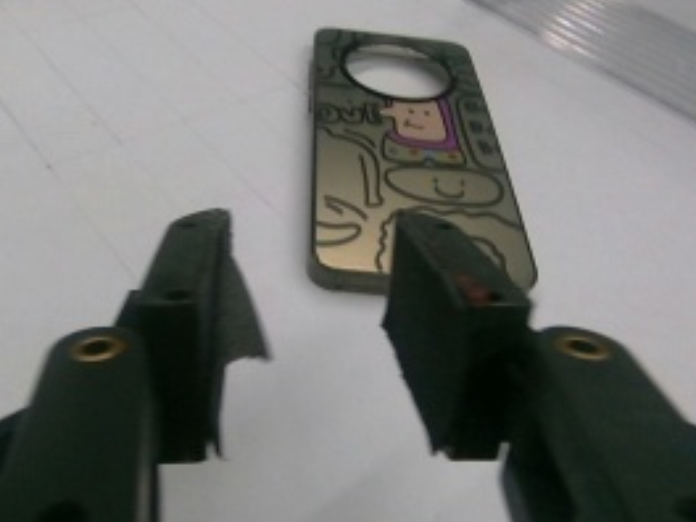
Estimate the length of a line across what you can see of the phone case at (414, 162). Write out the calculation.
True size ≈ 7.8 cm
Endpoints: (312, 162), (502, 162)
Size in pixels = 502 − 312 = 190 px
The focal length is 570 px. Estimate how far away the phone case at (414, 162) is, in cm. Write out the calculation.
Distance = focal length × true size / size in pixels = 570 × 7.8 / 190 = 23.4 cm
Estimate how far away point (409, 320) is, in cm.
9.8
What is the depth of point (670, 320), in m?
0.20
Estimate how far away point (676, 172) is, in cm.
25.7
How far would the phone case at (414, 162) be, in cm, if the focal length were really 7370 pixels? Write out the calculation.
Distance = focal length × true size / size in pixels = 7370 × 7.8 / 190 = 302.6 cm
